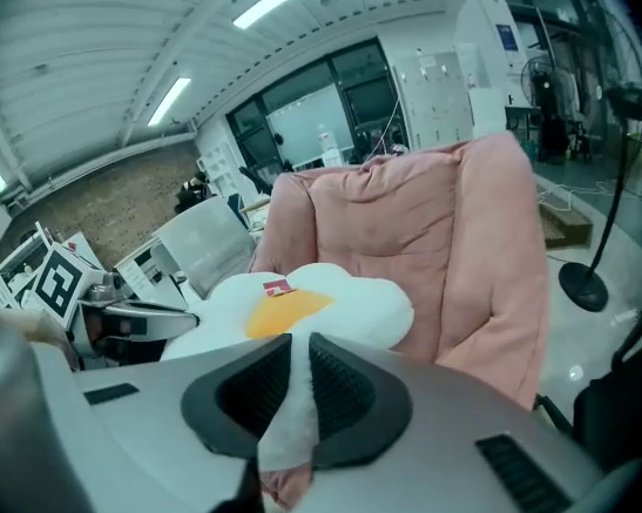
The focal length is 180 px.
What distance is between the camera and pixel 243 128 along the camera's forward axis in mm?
3281

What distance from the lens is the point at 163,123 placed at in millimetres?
2336

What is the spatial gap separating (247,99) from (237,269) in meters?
4.029

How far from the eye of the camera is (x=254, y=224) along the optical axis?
1588 millimetres

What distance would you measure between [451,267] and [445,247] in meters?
0.043

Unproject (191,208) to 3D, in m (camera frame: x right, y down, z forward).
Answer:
(-0.734, -0.274, 0.838)

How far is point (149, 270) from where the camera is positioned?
2.531 meters

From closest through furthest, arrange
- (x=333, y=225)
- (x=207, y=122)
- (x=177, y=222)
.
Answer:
(x=333, y=225) < (x=177, y=222) < (x=207, y=122)

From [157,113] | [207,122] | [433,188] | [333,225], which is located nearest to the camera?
[433,188]

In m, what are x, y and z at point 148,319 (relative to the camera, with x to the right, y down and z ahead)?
(-0.167, 0.065, 0.123)

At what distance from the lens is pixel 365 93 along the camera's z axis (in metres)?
2.360

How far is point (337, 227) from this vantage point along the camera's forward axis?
0.460 metres

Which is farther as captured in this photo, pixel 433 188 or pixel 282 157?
pixel 282 157

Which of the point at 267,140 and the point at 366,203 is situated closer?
the point at 366,203

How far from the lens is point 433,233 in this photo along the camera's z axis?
33.8 cm

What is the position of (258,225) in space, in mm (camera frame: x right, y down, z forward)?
(-579, -286, 1574)

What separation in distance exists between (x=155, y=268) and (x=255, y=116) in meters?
3.833

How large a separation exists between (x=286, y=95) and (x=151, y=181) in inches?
132.04

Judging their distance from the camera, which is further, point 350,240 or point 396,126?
point 396,126

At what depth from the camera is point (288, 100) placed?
2742mm

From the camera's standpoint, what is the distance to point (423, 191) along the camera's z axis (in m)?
0.325

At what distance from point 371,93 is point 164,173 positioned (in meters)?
4.514

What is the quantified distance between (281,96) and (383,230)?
3.980 m
